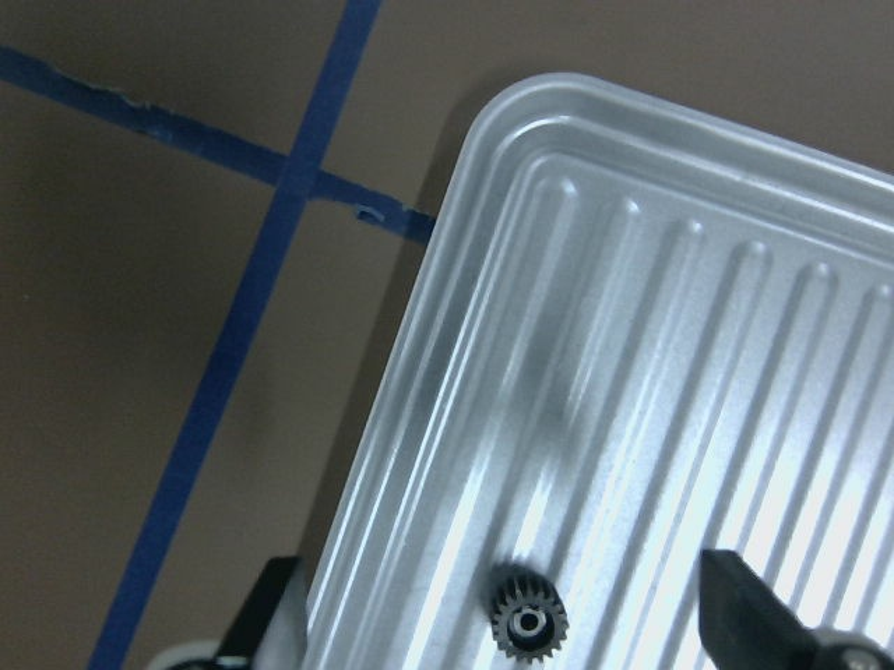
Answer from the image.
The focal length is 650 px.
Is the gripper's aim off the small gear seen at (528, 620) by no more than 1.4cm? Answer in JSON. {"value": false}
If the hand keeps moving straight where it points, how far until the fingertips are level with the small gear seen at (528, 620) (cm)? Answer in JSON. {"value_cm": 2.1}
